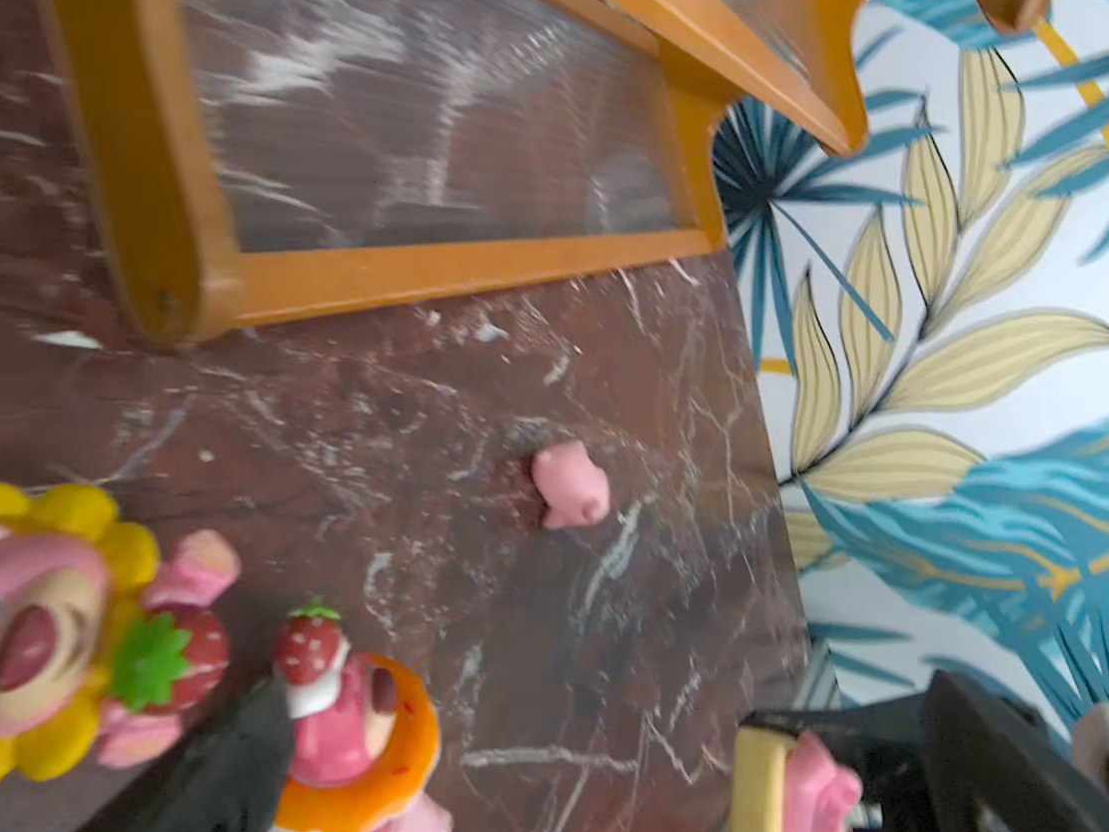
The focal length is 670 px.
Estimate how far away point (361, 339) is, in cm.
26.8
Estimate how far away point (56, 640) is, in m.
0.14
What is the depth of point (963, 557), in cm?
67.8
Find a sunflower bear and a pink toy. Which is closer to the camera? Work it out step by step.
Sunflower bear: pixel (36, 646), depth ≈ 13.7 cm
Pink toy: pixel (575, 488), depth ≈ 33.7 cm
Compare the depths: 13.7 < 33.7
Closer to the camera: sunflower bear
